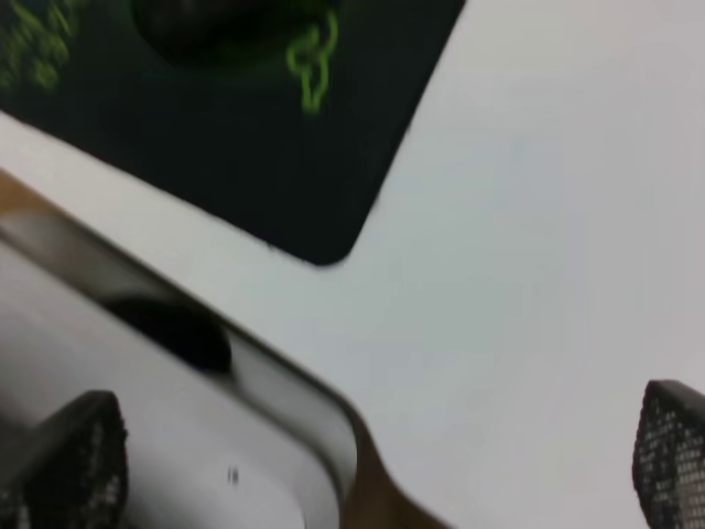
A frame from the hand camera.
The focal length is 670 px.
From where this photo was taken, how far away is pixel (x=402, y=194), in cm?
35.1 centimeters
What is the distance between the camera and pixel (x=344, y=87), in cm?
35.0 centimeters
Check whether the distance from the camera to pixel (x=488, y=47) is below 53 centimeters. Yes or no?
yes
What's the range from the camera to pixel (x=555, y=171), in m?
0.345 meters
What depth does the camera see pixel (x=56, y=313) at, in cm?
36.6 centimeters
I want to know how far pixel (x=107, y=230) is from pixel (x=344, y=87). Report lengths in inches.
5.8 inches
